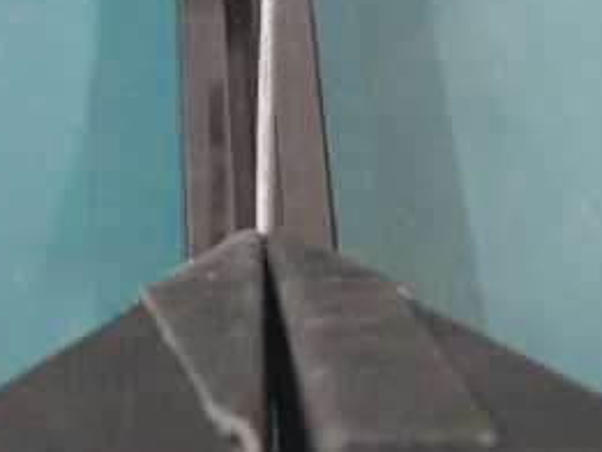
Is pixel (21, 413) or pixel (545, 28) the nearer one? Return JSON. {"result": "pixel (21, 413)"}
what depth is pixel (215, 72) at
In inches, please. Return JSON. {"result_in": 8.3}
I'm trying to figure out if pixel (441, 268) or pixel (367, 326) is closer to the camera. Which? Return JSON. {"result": "pixel (367, 326)"}
